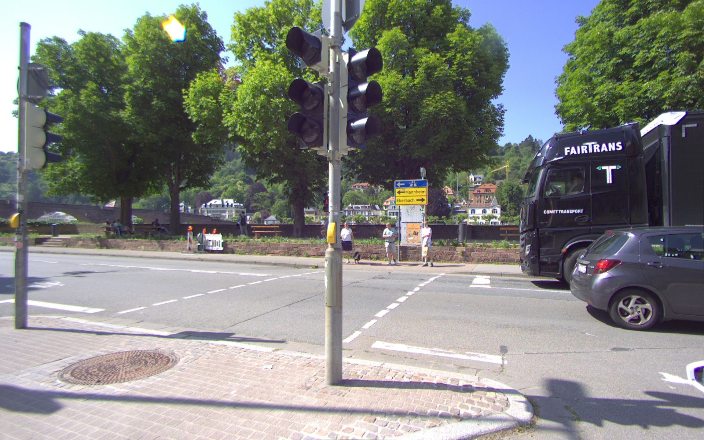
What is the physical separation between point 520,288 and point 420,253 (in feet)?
21.1

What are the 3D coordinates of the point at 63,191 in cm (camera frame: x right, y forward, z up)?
(-2385, 2953, 242)

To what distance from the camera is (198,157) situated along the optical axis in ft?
100

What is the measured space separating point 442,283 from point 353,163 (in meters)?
13.4

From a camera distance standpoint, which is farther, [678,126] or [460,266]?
[460,266]

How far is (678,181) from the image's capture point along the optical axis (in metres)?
8.29

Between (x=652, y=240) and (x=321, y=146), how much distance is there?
17.4 feet

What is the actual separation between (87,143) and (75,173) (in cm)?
311

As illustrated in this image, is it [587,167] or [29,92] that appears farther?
[587,167]

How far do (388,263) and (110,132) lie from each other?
76.9ft

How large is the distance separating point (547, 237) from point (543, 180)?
4.66ft

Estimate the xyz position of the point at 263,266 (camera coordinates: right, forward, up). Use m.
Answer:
(-3.30, 13.11, -1.54)

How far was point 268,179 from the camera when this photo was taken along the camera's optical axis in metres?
24.6

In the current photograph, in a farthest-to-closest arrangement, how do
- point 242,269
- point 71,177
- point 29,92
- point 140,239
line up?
point 71,177
point 140,239
point 242,269
point 29,92

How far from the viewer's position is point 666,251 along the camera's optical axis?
17.5ft

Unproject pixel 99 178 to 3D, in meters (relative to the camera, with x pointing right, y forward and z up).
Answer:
(-20.51, 28.99, 3.43)

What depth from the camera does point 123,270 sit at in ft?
38.5

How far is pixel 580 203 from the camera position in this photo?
8.89 meters

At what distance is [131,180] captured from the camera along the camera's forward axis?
29289 millimetres

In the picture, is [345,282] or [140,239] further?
[140,239]

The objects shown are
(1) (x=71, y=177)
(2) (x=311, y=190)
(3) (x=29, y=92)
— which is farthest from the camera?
(1) (x=71, y=177)

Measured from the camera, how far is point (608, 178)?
8.69 metres

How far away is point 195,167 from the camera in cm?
3169
